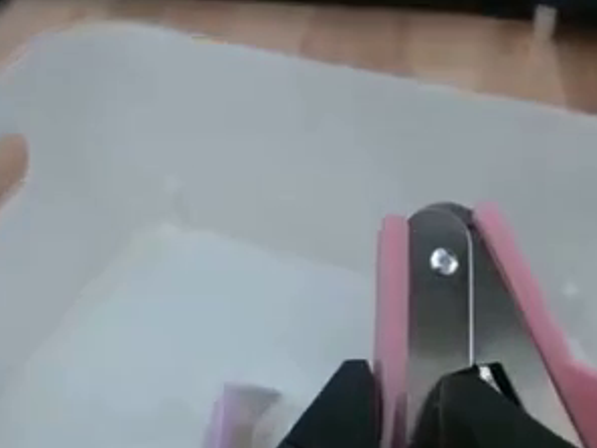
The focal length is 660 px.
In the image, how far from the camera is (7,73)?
0.198 meters

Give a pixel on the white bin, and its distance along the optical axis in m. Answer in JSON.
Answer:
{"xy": [212, 170], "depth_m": 0.234}

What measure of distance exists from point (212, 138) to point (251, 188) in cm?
2.1

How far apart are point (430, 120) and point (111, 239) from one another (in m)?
0.120

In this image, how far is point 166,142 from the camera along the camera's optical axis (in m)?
0.231

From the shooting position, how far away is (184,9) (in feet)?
1.277

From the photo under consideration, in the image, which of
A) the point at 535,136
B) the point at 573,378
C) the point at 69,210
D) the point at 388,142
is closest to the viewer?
the point at 573,378

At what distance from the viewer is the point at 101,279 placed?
23.4cm

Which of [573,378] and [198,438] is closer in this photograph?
[573,378]

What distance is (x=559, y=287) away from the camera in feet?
0.632

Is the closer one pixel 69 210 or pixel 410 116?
pixel 410 116

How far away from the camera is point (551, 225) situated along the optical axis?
18.6cm

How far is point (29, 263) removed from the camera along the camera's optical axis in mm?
209

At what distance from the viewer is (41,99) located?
20.6 centimetres

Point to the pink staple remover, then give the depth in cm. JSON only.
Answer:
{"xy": [458, 319], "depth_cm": 10.1}

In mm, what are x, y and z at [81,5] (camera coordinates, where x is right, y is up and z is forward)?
(-122, 124, 394)

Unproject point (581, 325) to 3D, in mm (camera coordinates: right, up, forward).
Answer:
(88, -31, 193)

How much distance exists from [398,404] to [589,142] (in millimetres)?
113

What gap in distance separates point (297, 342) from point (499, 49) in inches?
8.48
